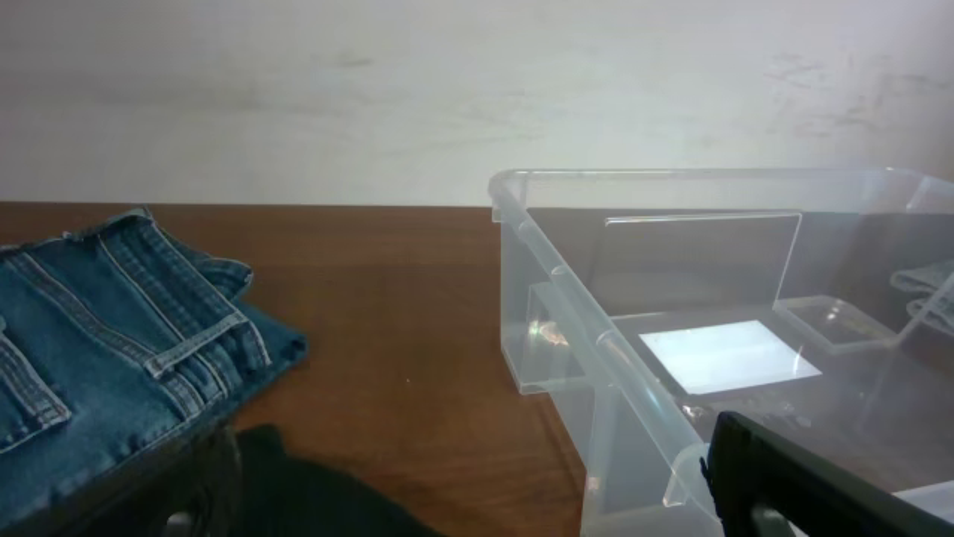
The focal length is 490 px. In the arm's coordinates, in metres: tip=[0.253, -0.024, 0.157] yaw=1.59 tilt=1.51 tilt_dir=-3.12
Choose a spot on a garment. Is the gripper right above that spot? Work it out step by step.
Garment: at (321, 492)
Going straight down, the gripper lands: below the picture
Offset right in the picture ~ -0.072 m
Offset up in the picture ~ 0.100 m
Picture right, in the arm's axes = (cos(yaw), sin(yaw)) = (cos(1.59), sin(1.59)) = (-0.019, 1.000)
Picture up, in the arm's axes = (-sin(yaw), cos(yaw)) = (-1.000, -0.019)
Move = offset right * picture right + offset up * picture up = -0.072 * (-0.019, 1.000) + 0.100 * (-1.000, -0.019) = (-0.099, -0.074) m
New position = tip + move = (0.253, -0.024) + (-0.099, -0.074) = (0.154, -0.098) m
Distance to move = sqrt((-0.099)**2 + (-0.074)**2) = 0.124 m
Lined up (within 0.02 m)? 0.124 >= 0.02, so no
